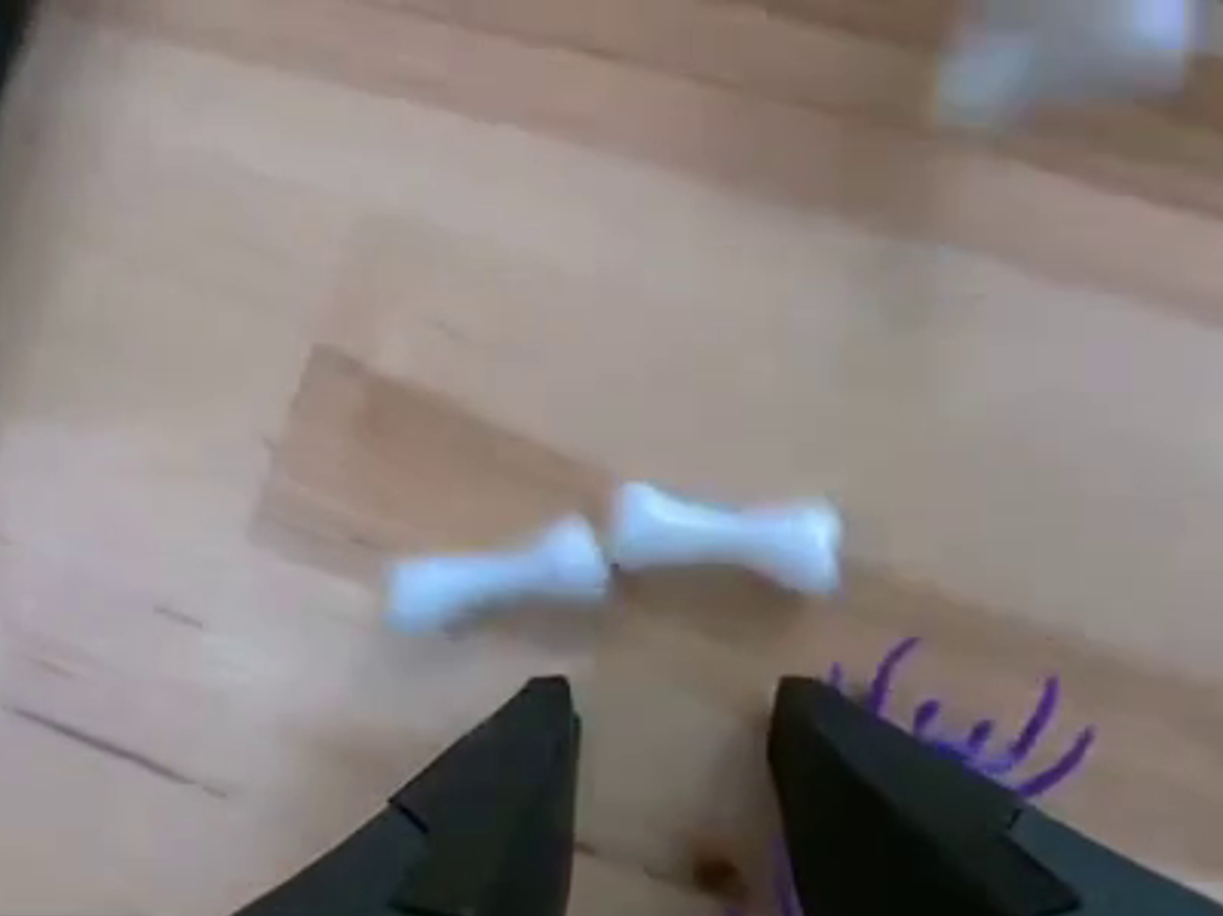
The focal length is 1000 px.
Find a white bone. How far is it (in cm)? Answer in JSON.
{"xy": [773, 540], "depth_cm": 10.5}
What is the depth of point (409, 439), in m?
0.11
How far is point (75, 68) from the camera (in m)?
0.12
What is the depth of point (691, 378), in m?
0.11
